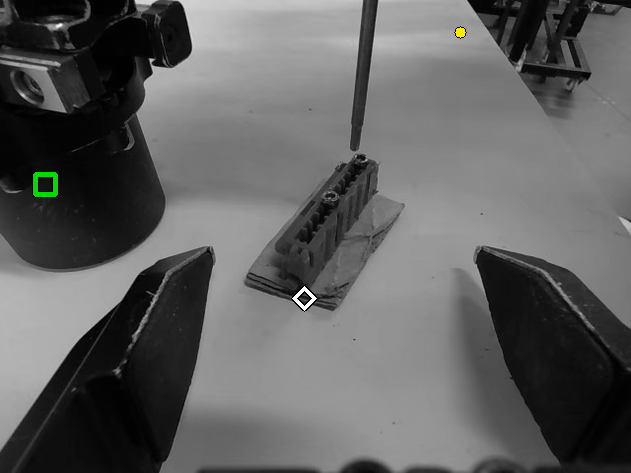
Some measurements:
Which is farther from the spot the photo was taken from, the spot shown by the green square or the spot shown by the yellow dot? spot shown by the yellow dot
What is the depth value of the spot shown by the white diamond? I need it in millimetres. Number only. 103
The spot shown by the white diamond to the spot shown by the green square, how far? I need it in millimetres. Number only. 69
